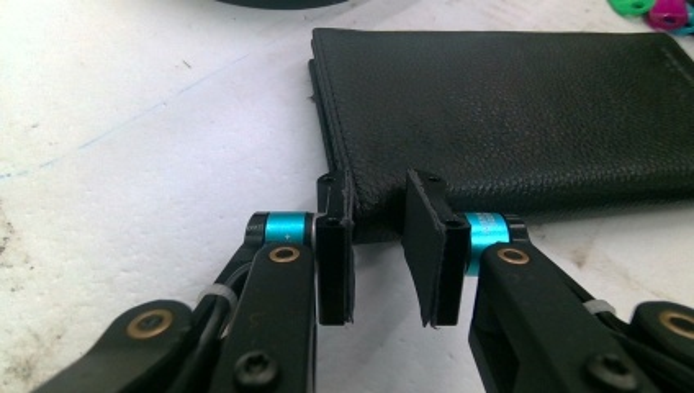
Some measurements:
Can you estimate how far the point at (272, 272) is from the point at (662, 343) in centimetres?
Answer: around 6.4 centimetres
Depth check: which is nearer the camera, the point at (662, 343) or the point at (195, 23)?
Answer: the point at (662, 343)
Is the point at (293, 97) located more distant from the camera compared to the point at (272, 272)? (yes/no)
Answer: yes
